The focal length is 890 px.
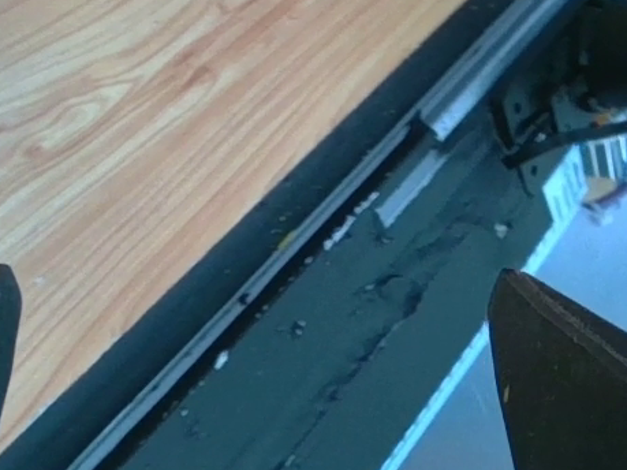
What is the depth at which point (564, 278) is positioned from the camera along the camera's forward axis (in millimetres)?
549

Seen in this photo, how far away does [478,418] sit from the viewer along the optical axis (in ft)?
1.625

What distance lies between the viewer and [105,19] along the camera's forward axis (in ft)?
0.930

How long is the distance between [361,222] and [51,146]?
0.162 meters

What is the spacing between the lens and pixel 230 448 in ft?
1.165

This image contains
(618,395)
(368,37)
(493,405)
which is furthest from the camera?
(493,405)

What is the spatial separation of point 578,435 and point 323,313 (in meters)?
0.276

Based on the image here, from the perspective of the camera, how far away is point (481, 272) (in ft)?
1.558

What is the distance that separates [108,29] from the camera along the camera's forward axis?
0.285 meters

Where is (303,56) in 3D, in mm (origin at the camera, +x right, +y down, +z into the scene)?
(-4, -72, 357)

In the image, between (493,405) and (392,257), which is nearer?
(392,257)

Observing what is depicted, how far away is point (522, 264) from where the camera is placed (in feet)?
1.663

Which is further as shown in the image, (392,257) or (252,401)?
(392,257)

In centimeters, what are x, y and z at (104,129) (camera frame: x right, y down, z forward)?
(-7.0, -3.5, 29.0)

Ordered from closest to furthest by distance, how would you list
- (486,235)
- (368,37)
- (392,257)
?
(368,37) → (392,257) → (486,235)

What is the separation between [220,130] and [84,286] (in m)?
0.078

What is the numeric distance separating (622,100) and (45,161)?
346 mm

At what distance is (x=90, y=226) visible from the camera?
11.48 inches

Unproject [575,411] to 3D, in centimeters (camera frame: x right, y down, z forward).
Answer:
(3.2, 2.1, 11.2)

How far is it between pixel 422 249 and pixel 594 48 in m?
0.163

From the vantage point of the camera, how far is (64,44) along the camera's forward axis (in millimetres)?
273

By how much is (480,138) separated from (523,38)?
6.2 centimetres

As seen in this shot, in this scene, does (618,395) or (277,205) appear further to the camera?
(277,205)
